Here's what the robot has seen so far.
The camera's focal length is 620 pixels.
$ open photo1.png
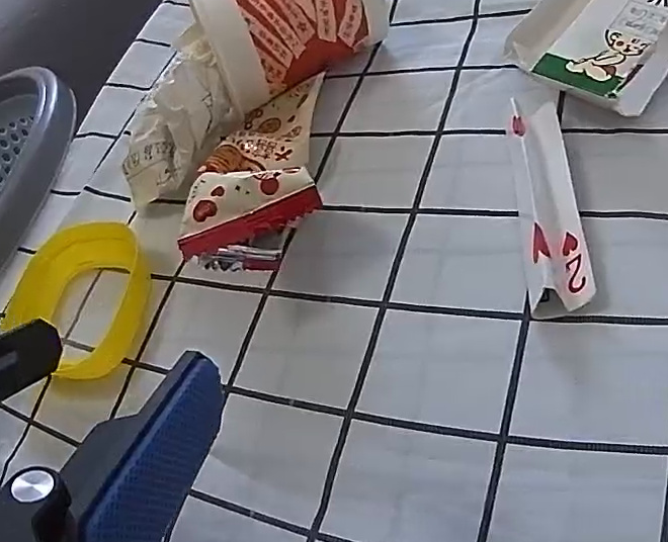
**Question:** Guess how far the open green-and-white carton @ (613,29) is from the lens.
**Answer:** 19.9 centimeters from the camera.

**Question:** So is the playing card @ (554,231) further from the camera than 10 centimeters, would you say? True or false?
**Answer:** True.

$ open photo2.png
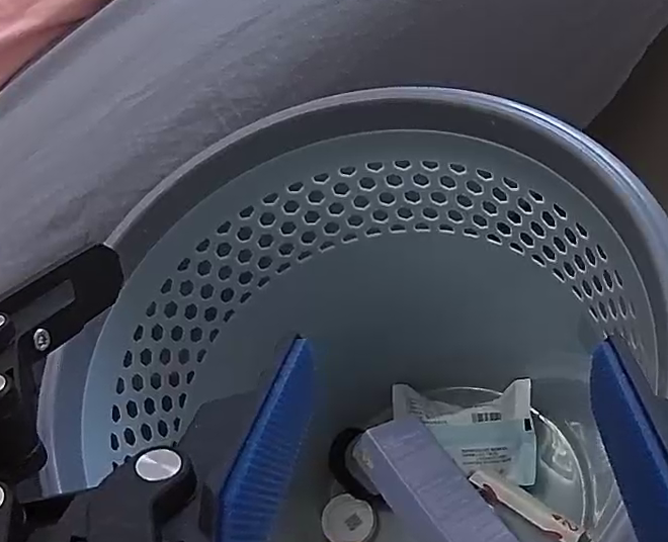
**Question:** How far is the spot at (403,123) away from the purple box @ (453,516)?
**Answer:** Looks like 24.4 centimeters.

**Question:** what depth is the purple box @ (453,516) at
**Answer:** 36.9 centimeters.

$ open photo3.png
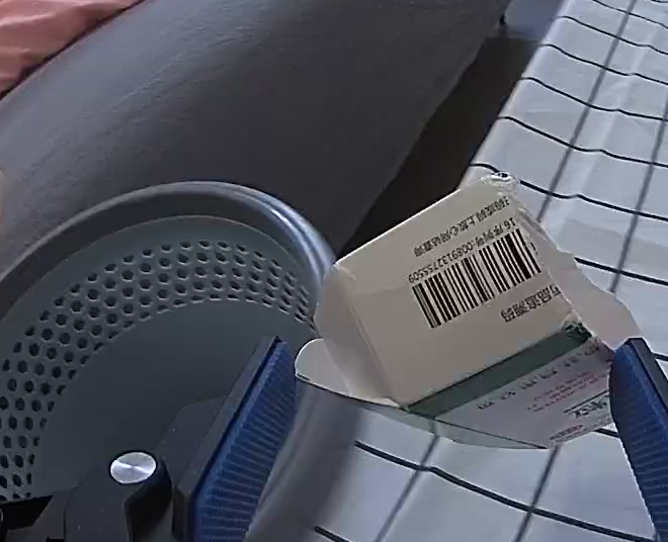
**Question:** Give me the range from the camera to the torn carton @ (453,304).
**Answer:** I'd say 11.2 centimeters.

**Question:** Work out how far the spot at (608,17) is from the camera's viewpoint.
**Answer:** Maybe 38.0 centimeters.

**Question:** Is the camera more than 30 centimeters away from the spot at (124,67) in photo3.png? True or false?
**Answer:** True.

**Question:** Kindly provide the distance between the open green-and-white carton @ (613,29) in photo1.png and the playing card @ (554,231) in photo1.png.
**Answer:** Estimated: 8.5 centimeters.

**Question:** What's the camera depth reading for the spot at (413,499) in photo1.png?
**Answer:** Roughly 16.5 centimeters from the viewpoint.

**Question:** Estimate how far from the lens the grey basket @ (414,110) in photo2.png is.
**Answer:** Somewhere near 28.3 centimeters.

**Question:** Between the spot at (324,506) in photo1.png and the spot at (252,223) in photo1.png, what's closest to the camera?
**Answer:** the spot at (324,506) in photo1.png

